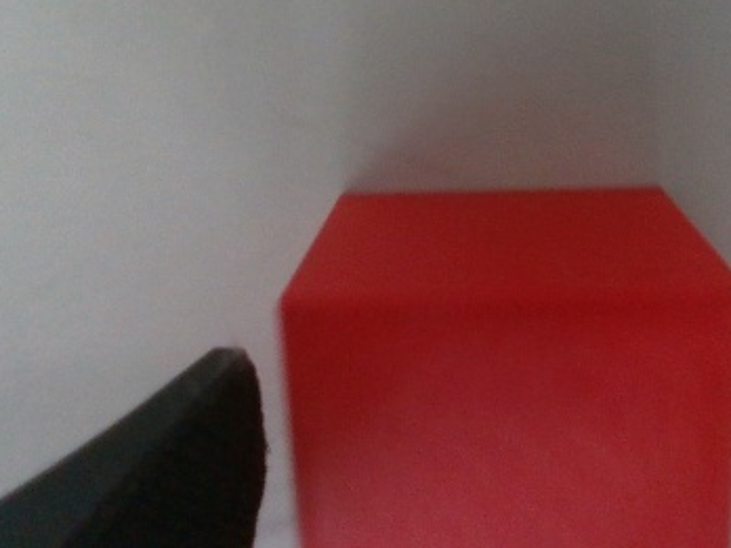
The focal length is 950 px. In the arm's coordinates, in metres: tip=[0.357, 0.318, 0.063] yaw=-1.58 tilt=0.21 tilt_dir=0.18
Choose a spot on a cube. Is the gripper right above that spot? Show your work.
Cube: pixel (545, 387)
Where the gripper would land: (547, 421)
Offset right in the picture ≈ -0.001 m
Offset up in the picture ≈ 0.007 m
Picture right, in the arm's axes = (cos(yaw), sin(yaw)) = (cos(-1.58), sin(-1.58)) = (-0.009, -1.000)
Picture up, in the arm's axes = (-sin(yaw), cos(yaw)) = (1.000, -0.009)
Move = offset right × picture right + offset up × picture up = -0.001 × (-0.009, -1.000) + 0.007 × (1.000, -0.009) = (0.007, 0.001) m
Goal = tip + move = (0.357, 0.318) + (0.007, 0.001) = (0.364, 0.319) m
Distance to move = √(0.007² + 0.001²) = 0.007 m
Lined up (within 0.02 m)? 0.007 < 0.02, so yes
